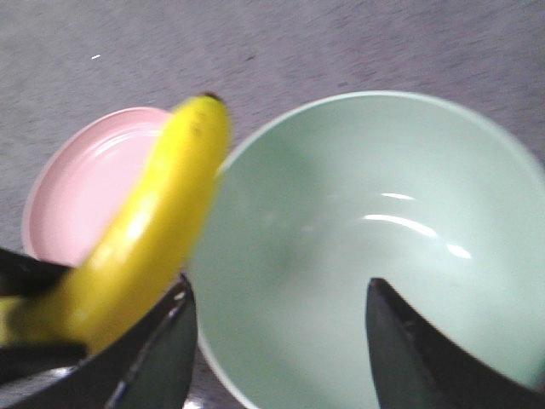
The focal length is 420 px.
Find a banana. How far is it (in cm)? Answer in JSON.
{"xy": [103, 296], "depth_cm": 20.8}
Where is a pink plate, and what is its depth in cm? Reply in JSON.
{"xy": [82, 187], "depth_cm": 47.2}
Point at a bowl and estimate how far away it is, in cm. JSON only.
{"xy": [402, 187], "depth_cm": 30.4}
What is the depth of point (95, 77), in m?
0.596
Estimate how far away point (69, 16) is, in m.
0.731
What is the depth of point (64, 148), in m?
0.482
